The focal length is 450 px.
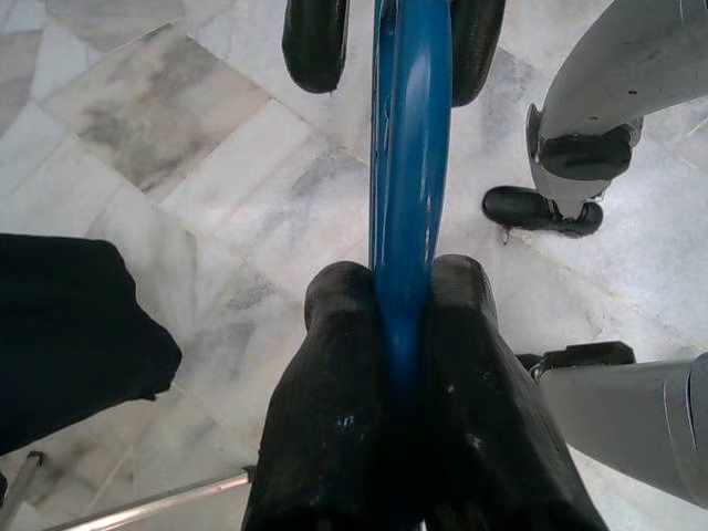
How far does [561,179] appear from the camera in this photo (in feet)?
1.494

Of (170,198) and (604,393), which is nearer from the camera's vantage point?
(604,393)

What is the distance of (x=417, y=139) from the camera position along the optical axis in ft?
0.226

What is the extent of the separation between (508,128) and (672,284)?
36.6 cm

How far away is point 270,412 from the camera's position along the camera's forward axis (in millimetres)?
63

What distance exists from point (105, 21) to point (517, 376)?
118.9 centimetres

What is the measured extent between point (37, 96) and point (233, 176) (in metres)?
0.508

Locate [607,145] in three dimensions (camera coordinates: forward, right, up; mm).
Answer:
(380, 213, 102)

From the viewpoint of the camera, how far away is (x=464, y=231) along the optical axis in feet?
2.508

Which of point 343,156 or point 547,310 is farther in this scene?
point 343,156

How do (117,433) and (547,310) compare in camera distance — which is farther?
(117,433)

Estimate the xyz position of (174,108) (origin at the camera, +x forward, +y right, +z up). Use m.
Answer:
(0.908, -0.370, 0.318)

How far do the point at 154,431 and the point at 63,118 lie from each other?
2.237 ft

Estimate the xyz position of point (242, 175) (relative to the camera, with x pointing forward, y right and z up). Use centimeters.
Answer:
(86.2, -21.9, 17.4)

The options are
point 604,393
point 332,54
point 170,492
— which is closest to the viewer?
point 332,54

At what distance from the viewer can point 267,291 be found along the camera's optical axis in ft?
2.714

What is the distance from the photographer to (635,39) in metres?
0.263

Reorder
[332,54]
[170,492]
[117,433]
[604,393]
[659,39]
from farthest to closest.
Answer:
[117,433] → [170,492] → [604,393] → [659,39] → [332,54]

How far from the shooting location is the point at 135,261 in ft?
2.910

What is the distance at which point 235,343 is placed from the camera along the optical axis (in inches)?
32.61

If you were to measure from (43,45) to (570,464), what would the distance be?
127.2 cm

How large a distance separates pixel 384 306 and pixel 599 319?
751mm

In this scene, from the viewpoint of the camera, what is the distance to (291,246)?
828 mm
